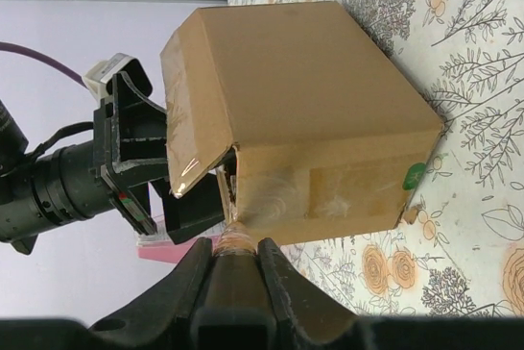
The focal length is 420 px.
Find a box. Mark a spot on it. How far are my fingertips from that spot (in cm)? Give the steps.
Where the fingertips would meet: at (235, 247), depth ≈ 14.9 cm
Box: at (289, 94), depth ≈ 24.2 cm
Ahead = object depth − fingertip depth = 24.2 − 14.9 = 9.3 cm
Right of the fingertips ≈ 3.1 cm
Down from the fingertips ≈ -7.7 cm
Distance = √(ahead² + right² + down²) = √(9.3² + 3.1² + (-7.7)²) = 12.5 cm
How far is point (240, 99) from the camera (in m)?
0.235
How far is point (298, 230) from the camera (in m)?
0.269
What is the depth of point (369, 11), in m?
0.311
